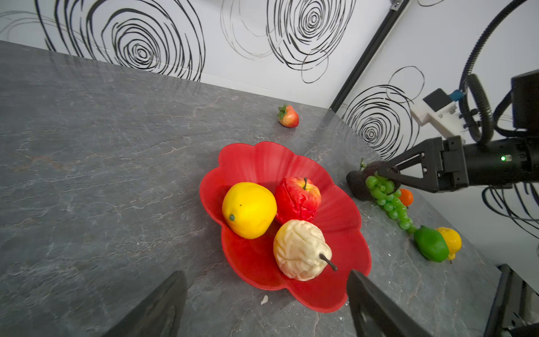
[request] Is the closest approach of the TCP's axis to the red apple at (298, 197) within 4 centimeters?
[reply] nope
[request] What about the red fruit bowl at (261, 164), within 50 centimeters of the jaw tips?
[reply] yep
[request] Tool tip moves 10 centimeters along its heading. Still short of the red apple at (298, 197) afterwards?
[reply] yep
